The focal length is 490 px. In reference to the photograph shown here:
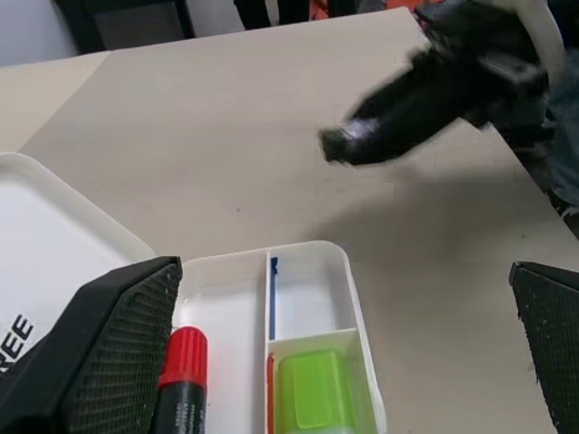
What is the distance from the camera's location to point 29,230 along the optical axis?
194 mm

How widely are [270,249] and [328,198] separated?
0.240 ft

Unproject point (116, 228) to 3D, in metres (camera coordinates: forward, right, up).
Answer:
(0.234, -0.081, -0.005)

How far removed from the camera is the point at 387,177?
0.305 metres

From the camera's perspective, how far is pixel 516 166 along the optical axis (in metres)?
0.289

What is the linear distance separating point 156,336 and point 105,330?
0.021m

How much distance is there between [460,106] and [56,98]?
45.3 cm

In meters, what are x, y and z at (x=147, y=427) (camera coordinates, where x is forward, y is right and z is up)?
(0.082, -0.024, -0.036)

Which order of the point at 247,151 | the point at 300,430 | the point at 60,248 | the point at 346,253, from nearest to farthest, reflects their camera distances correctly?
the point at 300,430 → the point at 60,248 → the point at 346,253 → the point at 247,151

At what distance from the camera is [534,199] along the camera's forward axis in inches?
10.32

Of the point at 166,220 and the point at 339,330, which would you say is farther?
the point at 166,220

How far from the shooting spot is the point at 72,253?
0.207 metres

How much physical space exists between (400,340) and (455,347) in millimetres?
22

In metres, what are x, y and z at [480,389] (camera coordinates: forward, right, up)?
(0.175, 0.071, -0.064)

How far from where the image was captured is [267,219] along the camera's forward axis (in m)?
0.290

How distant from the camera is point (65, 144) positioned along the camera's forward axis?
0.434 meters

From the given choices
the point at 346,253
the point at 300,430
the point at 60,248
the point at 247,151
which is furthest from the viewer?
the point at 247,151

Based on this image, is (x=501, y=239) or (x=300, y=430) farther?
(x=501, y=239)

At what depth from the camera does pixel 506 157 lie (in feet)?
0.980

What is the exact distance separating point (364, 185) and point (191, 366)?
159 mm

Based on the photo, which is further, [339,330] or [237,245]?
[237,245]

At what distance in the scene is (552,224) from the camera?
24.5cm
